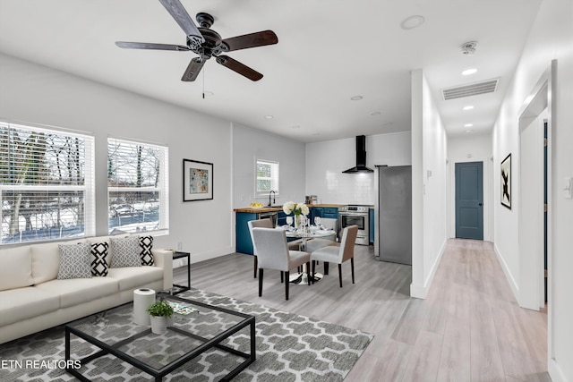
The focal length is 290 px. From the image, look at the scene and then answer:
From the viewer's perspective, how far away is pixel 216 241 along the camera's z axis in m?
5.64

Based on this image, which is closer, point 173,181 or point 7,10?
point 7,10

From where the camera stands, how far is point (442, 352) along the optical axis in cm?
235

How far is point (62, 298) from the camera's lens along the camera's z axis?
2637mm

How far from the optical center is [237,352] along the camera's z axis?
7.50 feet

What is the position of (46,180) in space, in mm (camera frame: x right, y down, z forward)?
(-2763, -123, 3381)

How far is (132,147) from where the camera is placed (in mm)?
4324

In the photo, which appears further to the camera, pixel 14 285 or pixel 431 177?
pixel 431 177

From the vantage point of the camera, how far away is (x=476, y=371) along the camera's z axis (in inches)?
82.3

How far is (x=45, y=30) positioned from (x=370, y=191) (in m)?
6.93

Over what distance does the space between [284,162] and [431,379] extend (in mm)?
6188

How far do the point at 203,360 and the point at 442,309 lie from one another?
8.21 ft

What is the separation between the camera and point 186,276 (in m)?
4.34

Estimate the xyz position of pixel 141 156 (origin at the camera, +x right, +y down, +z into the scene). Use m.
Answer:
(-2.19, -0.53, 4.45)

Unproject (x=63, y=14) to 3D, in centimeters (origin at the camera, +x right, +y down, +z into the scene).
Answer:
(-182, -144, 240)

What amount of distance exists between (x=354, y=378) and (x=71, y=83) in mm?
4338

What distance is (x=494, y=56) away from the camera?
319cm

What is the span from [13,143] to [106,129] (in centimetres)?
99

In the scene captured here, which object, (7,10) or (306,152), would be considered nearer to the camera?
(7,10)

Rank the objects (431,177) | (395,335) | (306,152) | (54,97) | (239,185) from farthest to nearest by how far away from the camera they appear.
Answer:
(306,152) > (239,185) > (431,177) > (54,97) > (395,335)

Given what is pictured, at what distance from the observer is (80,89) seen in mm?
3670

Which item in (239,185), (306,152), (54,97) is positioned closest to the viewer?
(54,97)

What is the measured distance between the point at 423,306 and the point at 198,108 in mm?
4453
